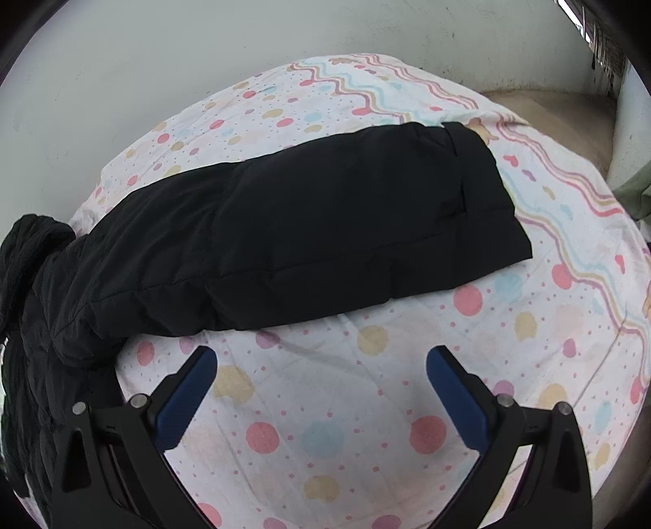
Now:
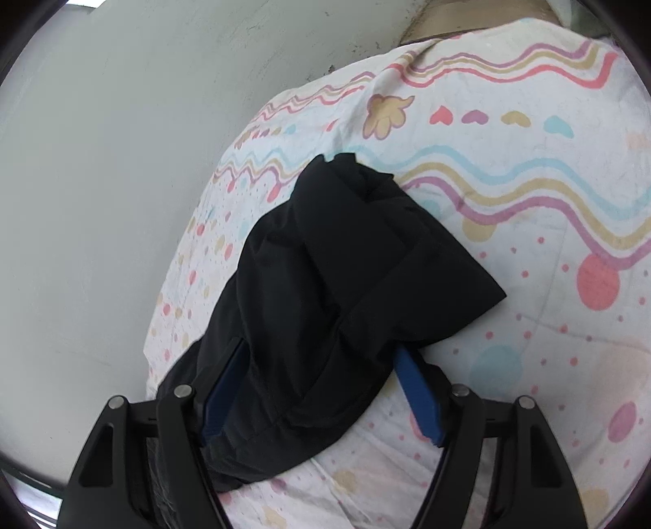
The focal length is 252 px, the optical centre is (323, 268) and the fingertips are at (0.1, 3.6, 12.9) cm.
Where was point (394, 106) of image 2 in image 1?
[484, 133]
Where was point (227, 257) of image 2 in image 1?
[280, 125]
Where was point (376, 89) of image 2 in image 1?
[481, 116]
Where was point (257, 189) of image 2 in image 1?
[340, 100]
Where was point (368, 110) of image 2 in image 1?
[469, 121]
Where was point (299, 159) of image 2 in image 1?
[394, 107]
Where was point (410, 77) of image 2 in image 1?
[501, 128]
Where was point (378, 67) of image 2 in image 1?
[481, 103]
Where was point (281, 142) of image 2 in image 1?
[385, 87]
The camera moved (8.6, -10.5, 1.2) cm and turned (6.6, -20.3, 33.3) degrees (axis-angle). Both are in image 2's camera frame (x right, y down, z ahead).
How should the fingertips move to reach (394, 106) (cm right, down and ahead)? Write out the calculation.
Same point in image 1: (484, 133)
Lens distortion: too large to triangulate
Depth by eye ≈ 17.1 cm
Right of the camera ≈ 5.9 cm
Down from the camera ≈ -13.5 cm
From the fingertips = (right, down, depth) - fingertips = (5.9, -13.5, 17.1) - (0.1, 3.6, 12.9) = (5.8, -17.1, 4.2) cm
Is that point where the fingertips would close? no
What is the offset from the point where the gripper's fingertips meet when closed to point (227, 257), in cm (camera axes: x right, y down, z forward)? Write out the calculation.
Same point in image 1: (280, 125)
Lens distortion: too large to triangulate
Depth by eye ≈ 30.1 cm
Right of the camera ≈ -12.2 cm
Down from the camera ≈ -1.4 cm
From the fingertips = (right, down, depth) - fingertips = (-12.2, -1.4, 30.1) - (0.1, 3.6, 12.9) = (-12.3, -5.0, 17.2) cm
Is that point where the fingertips would close? no
